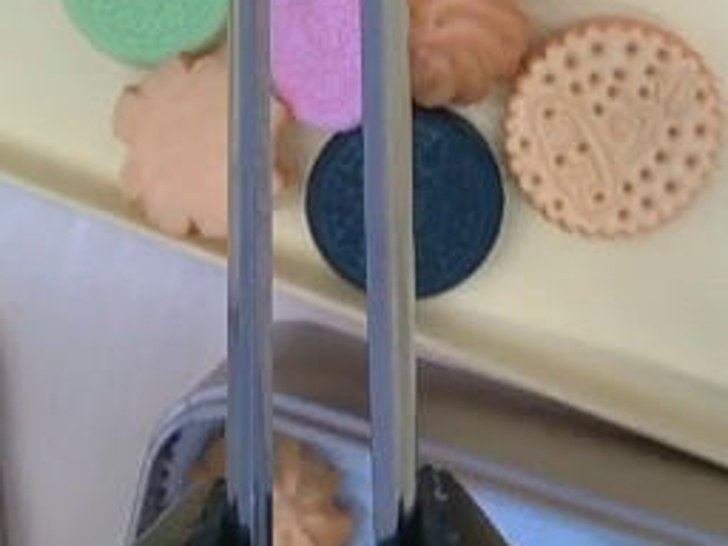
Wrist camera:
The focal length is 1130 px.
A cursor meant for the swirl cookie at (x=467, y=27) was placed on the tan cookie at (x=612, y=126) by mistake. Which direction, as seen in this photo, corrects it: left or right?
A. right B. left

B.

After applying np.flipud to the image, which would appear higher, the tan cookie at (x=612, y=126) or the swirl cookie at (x=467, y=27)?
A. the tan cookie B. the swirl cookie

A.

Which direction should the tan cookie at (x=612, y=126) be nudged, left or right, to bring it sideways toward the swirl cookie at (x=467, y=27) in the picture?
A. right B. left

B.

Does a band rising from the image's bottom edge touch the swirl cookie at (x=467, y=27) before it touches the tan cookie at (x=612, y=126)?
A. no B. yes

A.

